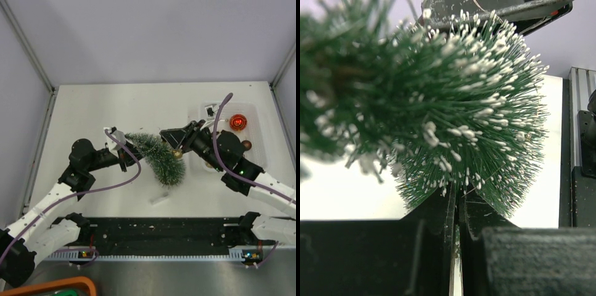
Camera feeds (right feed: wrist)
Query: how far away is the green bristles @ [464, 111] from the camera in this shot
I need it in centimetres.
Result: 8.7 centimetres
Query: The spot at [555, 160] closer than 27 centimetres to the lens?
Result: no
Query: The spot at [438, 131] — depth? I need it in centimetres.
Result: 8.4 centimetres
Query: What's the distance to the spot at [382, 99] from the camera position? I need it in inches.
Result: 3.1 inches
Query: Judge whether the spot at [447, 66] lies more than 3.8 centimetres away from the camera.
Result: yes
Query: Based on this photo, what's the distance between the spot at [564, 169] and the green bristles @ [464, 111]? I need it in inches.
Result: 17.9 inches
